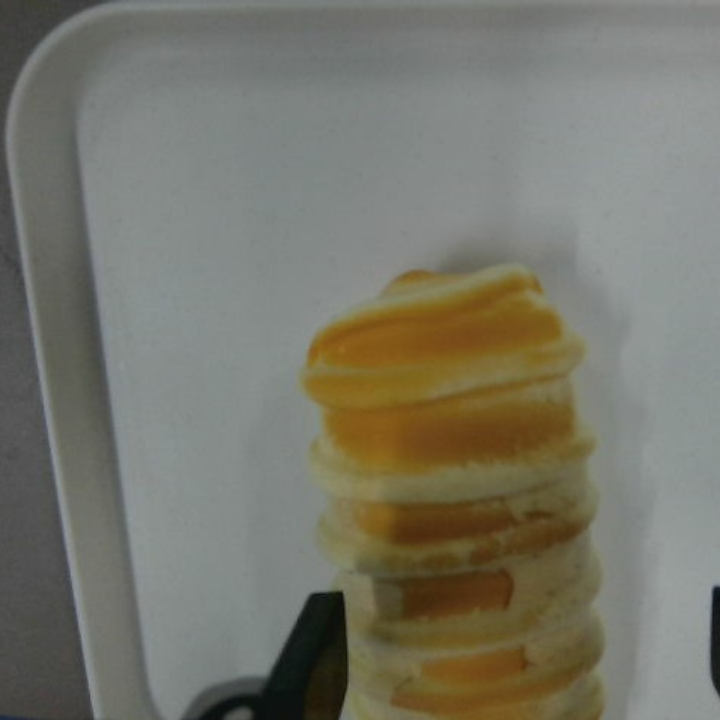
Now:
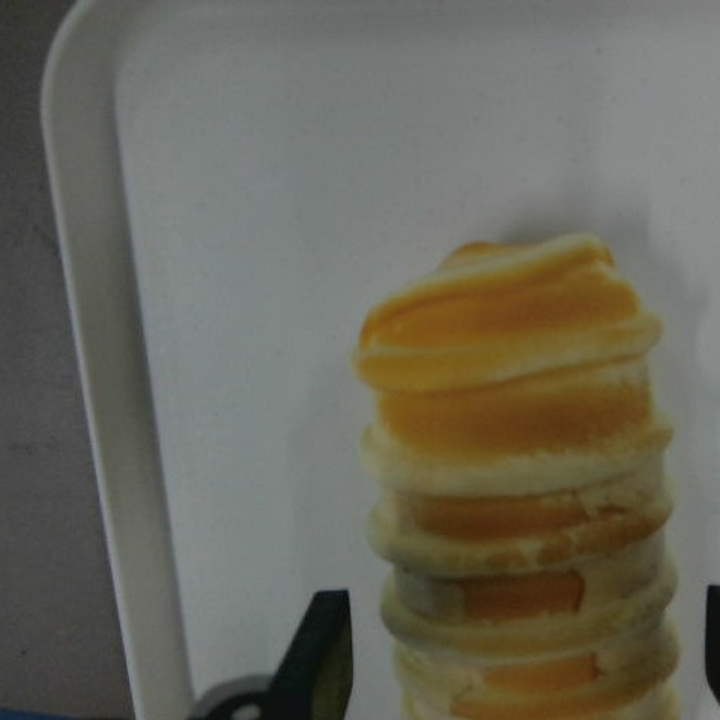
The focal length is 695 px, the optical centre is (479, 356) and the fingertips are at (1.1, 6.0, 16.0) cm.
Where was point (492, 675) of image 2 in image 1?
[429, 668]
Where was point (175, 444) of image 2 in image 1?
[132, 454]
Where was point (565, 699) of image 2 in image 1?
[497, 689]
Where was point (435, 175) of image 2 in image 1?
[380, 206]
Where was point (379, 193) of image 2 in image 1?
[328, 222]
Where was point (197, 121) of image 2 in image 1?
[157, 152]
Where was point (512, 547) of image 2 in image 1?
[446, 549]
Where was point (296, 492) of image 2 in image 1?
[249, 499]
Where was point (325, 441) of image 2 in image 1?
[276, 450]
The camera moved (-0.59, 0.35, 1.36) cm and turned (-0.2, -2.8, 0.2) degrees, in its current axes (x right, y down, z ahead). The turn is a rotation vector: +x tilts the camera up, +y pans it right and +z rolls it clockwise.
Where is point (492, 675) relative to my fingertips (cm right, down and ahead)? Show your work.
In image 1: (429, 668)
Lens distortion: small
With the camera's turn undone = (429, 668) rotated by (0.2, 2.8, -0.2) degrees = (464, 664)
Shift in x = 464 − 492 = -28 px
Pixels from centre = 464 − 479 = -15 px
Depth = (focal length × move right − pixels from centre × move ahead) / shift = (695 × (-0.59) − (-15) × 1.36) / (-28) = (-410.05 − (-20.4)) / (-28) = -389.65 / (-28) = 13.9 cm
Right of the camera = (x − centre x) × depth / focal length = (492 − 479) × 13.9 / 695 = 0.3 cm
Down from the camera = (y − centre y) × depth / focal length = (675 − 356) × 13.9 / 695 = 6.4 cm
Offset = (right, down, depth) − fingertips = (0.3, 6.4, 13.9) − (1.1, 6.0, 16.0) = (-0.8, 0.4, -2.1) cm
If I closed now, would that point be between the fingertips? yes
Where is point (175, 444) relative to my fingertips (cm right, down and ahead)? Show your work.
In image 1: (132, 454)
Lens distortion: small
With the camera's turn undone = (132, 454) rotated by (0.2, 2.8, -0.2) degrees = (174, 450)
Shift in y = 450 − 444 = 6 px, too small to triangulate
Estimated depth ≈ 18.1 cm
Right of the camera = (x − centre x) × depth / focal length = (175 − 479) × 18.1 / 695 = -7.9 cm
Down from the camera = (y − centre y) × depth / focal length = (444 − 356) × 18.1 / 695 = 2.3 cm
Offset = (right, down, depth) − fingertips = (-7.9, 2.3, 18.1) − (1.1, 6.0, 16.0) = (-9.0, -3.7, 2.1) cm
If I closed now, would that point be between the fingertips? no
